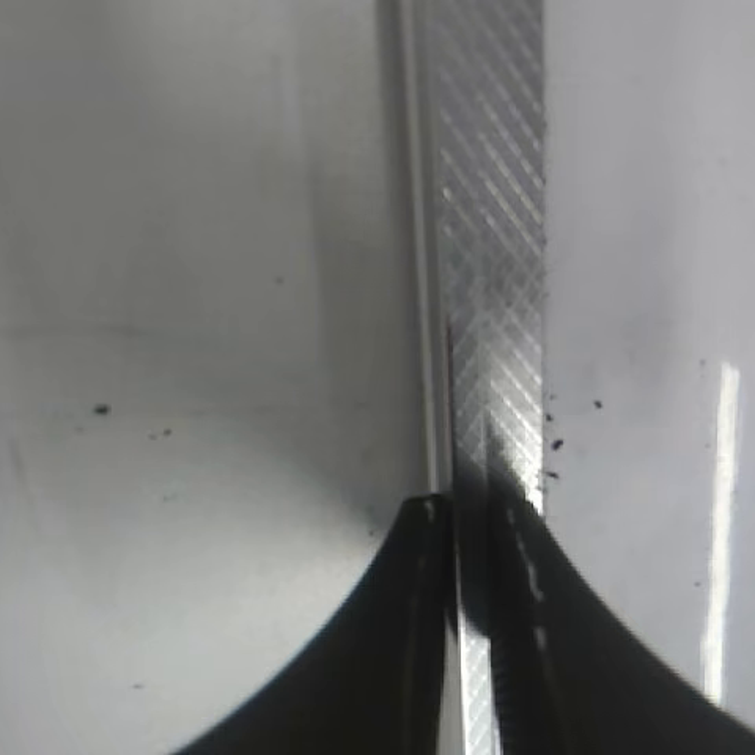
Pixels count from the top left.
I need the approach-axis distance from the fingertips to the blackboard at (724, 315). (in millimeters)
24 millimeters
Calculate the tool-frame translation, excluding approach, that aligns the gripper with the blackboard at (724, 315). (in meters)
right by 0.04 meters; up by 0.04 meters
